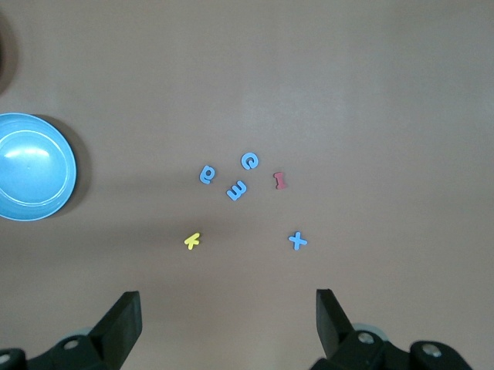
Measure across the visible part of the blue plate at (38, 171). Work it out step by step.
Real size ~ 18.8 cm
Opposite edges: (38, 118), (38, 219)
Apparent size = 219 - 118 = 101 px
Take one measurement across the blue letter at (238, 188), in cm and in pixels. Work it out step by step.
Real size ~ 3.7 cm
Opposite edges: (230, 197), (243, 183)
Apparent size = sqrt((243 - 230)**2 + (197 - 183)**2) = 19 px
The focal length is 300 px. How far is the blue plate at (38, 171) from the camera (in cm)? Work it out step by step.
Distance from the camera = focal length * real size / apparent size = 300 * 18.8 / 101 = 55.8 cm
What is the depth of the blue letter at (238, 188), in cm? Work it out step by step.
Distance from the camera = focal length * real size / apparent size = 300 * 3.7 / 19 = 58.4 cm
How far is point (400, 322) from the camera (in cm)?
63.6
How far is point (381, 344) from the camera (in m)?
0.100
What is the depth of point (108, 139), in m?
0.561
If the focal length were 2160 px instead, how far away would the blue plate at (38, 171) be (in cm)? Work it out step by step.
Distance from the camera = focal length * real size / apparent size = 2160 * 18.8 / 101 = 402.1 cm
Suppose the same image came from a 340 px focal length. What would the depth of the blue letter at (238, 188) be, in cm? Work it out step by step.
Distance from the camera = focal length * real size / apparent size = 340 * 3.7 / 19 = 66.2 cm
